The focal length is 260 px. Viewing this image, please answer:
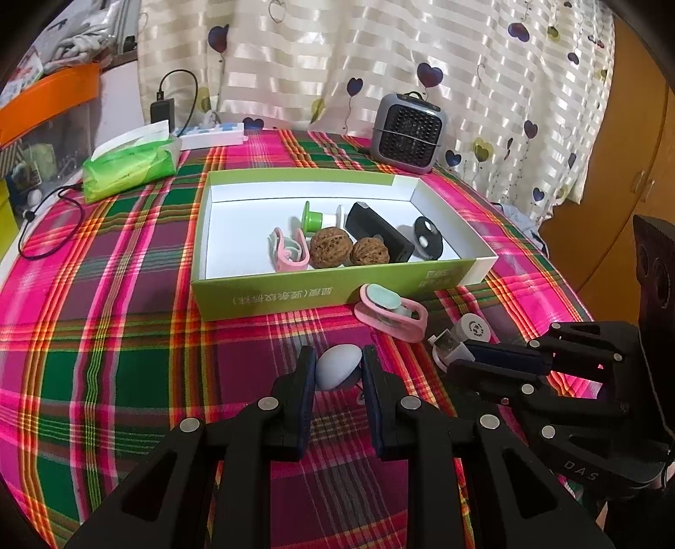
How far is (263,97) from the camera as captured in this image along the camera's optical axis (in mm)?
404

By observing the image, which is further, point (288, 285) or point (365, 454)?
point (288, 285)

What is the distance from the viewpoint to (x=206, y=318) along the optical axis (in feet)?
0.470

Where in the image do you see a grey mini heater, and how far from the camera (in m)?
[407, 131], 0.367 m

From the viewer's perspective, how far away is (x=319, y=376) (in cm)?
10.8

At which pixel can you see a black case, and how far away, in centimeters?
(379, 232), 21.2 centimeters

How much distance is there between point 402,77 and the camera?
43.8cm

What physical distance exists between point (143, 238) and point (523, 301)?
15.17 inches

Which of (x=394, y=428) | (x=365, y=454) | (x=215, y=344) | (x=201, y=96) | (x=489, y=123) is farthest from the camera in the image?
(x=489, y=123)

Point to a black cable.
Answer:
(79, 216)

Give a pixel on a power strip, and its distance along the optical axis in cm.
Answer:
[211,133], 34.4 cm

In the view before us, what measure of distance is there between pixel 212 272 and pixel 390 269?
0.410 ft

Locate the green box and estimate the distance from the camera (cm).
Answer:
(269, 297), 14.8 cm

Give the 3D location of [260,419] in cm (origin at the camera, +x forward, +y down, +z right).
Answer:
(7.1, 4.1, -2.4)

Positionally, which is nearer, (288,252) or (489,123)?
(288,252)

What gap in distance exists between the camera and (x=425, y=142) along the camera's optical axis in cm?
37.2

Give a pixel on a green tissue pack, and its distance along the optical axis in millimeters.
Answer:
[129, 166], 218 millimeters

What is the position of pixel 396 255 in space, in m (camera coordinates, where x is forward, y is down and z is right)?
(0.202, -0.025, 0.047)

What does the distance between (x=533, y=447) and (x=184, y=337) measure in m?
0.194

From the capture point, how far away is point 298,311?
0.167 metres

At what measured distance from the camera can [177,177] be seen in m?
0.267

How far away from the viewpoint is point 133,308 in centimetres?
13.8

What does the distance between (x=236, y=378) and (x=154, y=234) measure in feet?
0.526
